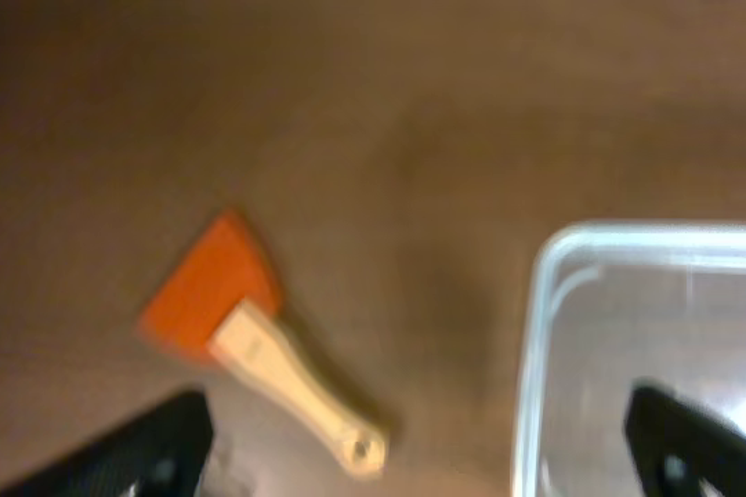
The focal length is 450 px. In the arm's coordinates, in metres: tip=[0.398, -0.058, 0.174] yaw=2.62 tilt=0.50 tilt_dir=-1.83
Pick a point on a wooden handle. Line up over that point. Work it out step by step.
Wooden handle: pixel (250, 347)
Going straight down, the gripper lands at: (463, 313)
Offset right in the image ≈ -0.130 m
Offset up in the image ≈ -0.023 m
Image right, in the arm's axes = (cos(yaw), sin(yaw)) = (cos(2.62), sin(2.62)) = (-0.867, 0.498)
Image up, in the arm's axes = (-sin(yaw), cos(yaw)) = (-0.498, -0.867)
Move = offset right × image right + offset up × image up = -0.130 × (-0.867, 0.498) + (-0.023) × (-0.498, -0.867) = (0.124, -0.045) m
Goal = tip + move = (0.398, -0.058) + (0.124, -0.045) = (0.522, -0.103) m
Distance to move = √(0.124² + (-0.045)²) = 0.132 m
Lined up before moving (within 0.02 m)? 0.132 ≥ 0.02, so no
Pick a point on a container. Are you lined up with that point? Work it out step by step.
Container: pixel (714, 309)
Going straight down, the gripper lands at: (463, 313)
Offset right in the image ≈ 0.145 m
Offset up in the image ≈ 0.005 m
Image right, in the arm's axes = (cos(yaw), sin(yaw)) = (cos(2.62), sin(2.62)) = (-0.867, 0.498)
Image up, in the arm's axes = (-sin(yaw), cos(yaw)) = (-0.498, -0.867)
Move = offset right × image right + offset up × image up = 0.145 × (-0.867, 0.498) + 0.005 × (-0.498, -0.867) = (-0.128, 0.068) m
Goal = tip + move = (0.398, -0.058) + (-0.128, 0.068) = (0.270, 0.010) m
Distance to move = √((-0.128)² + 0.068²) = 0.145 m
Lined up (within 0.02 m)? 0.145 ≥ 0.02, so no
